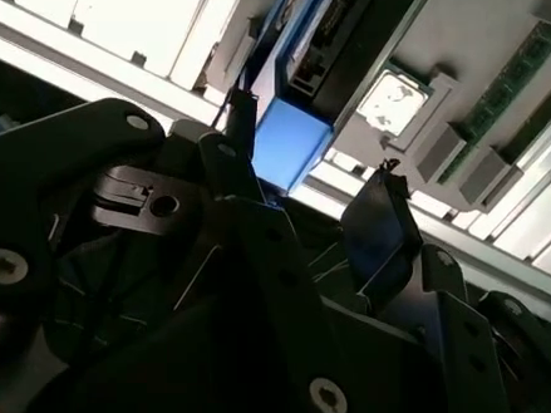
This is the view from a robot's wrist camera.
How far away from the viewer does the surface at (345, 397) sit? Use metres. 0.067 metres
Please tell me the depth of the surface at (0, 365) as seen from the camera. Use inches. 2.5 inches
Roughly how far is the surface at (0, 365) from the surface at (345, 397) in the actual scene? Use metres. 0.045 metres
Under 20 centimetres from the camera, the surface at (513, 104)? nope
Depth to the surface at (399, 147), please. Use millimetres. 313 millimetres
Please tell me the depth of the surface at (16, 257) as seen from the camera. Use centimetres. 6.5 centimetres
